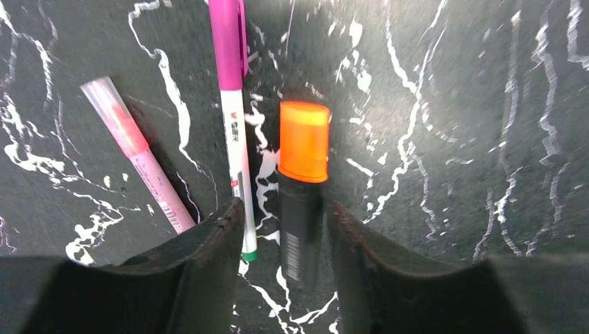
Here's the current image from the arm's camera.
> Measure the gap from the fingertips to the slim pink pen at (98, 90). Use a full sentence.
From the end effector fingertips to the slim pink pen at (98, 90) it is 10.5 centimeters.
> Under 7.4 centimeters from my fingertips to the bright orange cap at (303, 116)? Answer yes or no.
yes
